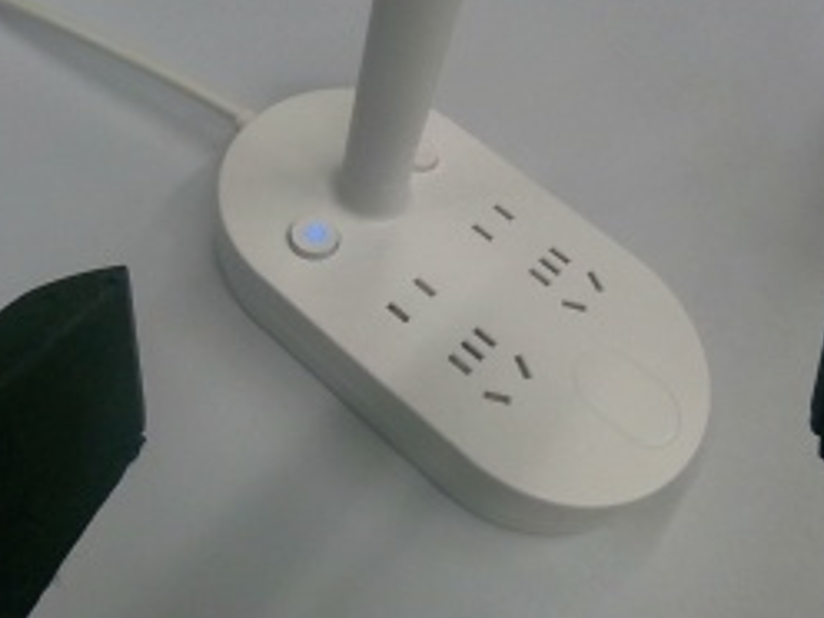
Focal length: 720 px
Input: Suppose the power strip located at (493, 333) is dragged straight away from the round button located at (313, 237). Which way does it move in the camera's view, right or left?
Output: right
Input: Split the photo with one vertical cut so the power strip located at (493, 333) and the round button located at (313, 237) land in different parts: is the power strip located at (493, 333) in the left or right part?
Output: right
